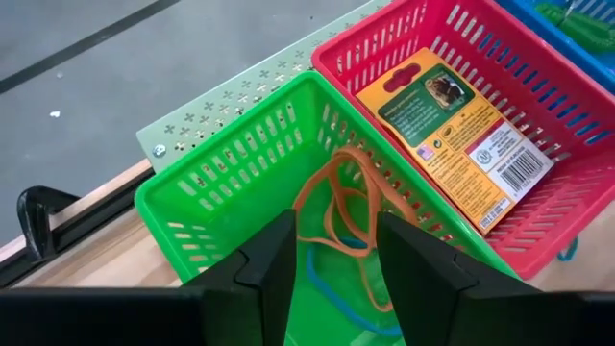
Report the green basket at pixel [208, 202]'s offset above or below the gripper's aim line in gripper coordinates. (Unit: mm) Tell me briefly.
Move 24 millimeters down.

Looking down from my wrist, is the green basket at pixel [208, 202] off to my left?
yes

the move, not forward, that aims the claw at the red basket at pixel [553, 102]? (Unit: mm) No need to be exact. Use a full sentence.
To point right at the red basket at pixel [553, 102], I need to shift 136 millimeters right and 34 millimeters up.

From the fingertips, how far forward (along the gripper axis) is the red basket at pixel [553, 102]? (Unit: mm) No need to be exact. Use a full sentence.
Only counting the approach direction, the red basket at pixel [553, 102] is forward of the fingertip plane by 92 millimeters.

